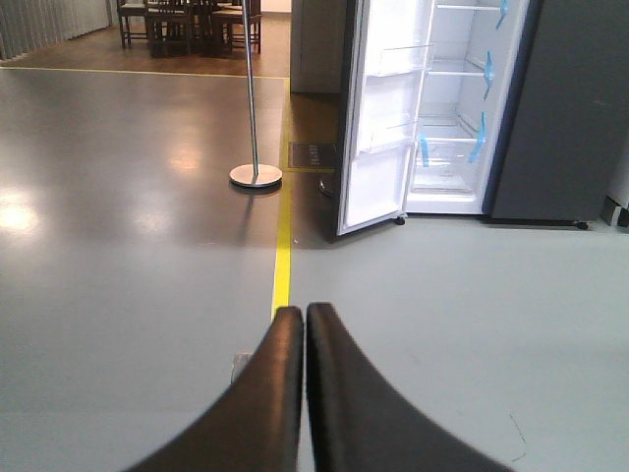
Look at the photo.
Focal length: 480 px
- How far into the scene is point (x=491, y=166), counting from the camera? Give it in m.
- 2.05 m
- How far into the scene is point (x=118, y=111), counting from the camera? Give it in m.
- 3.58 m
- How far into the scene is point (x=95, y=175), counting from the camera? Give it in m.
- 2.51 m
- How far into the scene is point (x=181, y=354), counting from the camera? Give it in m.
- 1.37 m
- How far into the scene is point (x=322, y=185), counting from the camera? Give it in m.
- 2.39 m
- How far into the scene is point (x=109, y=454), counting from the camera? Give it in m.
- 1.09 m
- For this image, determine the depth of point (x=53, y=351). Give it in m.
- 1.37 m
